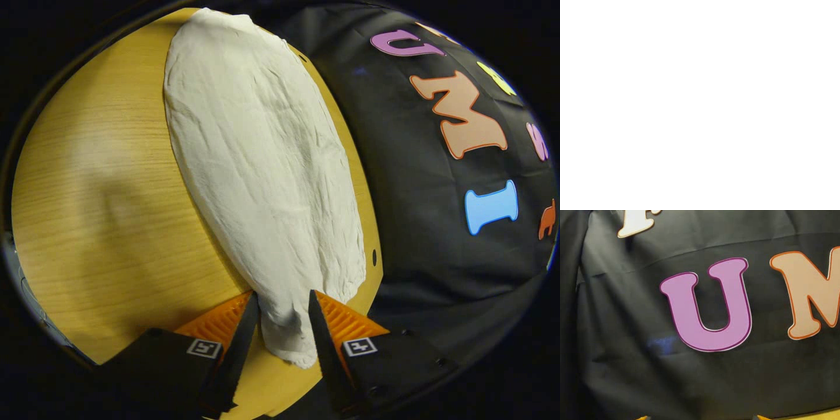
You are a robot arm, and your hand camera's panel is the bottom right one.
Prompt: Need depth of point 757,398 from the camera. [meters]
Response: 0.603

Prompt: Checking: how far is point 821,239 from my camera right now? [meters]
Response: 0.533

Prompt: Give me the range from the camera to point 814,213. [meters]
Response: 0.536

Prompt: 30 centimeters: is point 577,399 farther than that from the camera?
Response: Yes.

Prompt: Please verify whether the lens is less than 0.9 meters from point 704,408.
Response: Yes.

